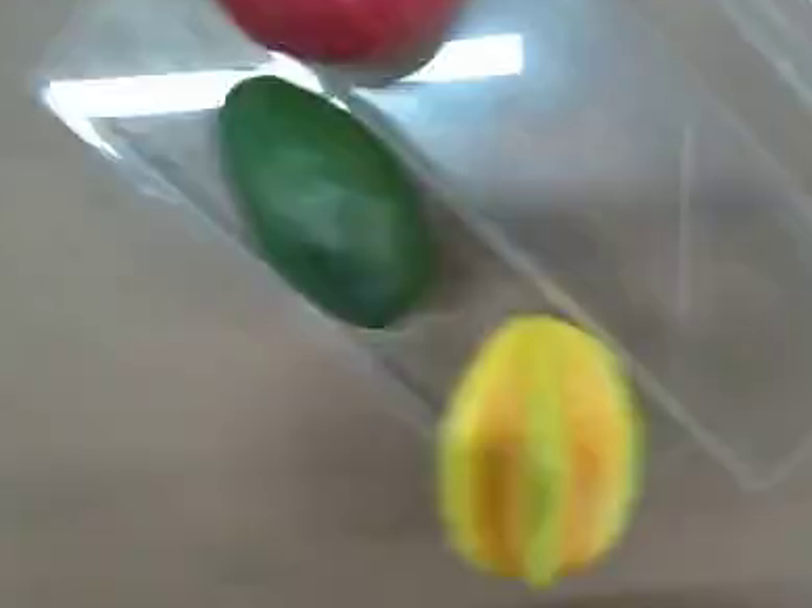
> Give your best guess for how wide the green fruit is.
5.5 cm
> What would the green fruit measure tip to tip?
9.0 cm
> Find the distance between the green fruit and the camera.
26.1 cm
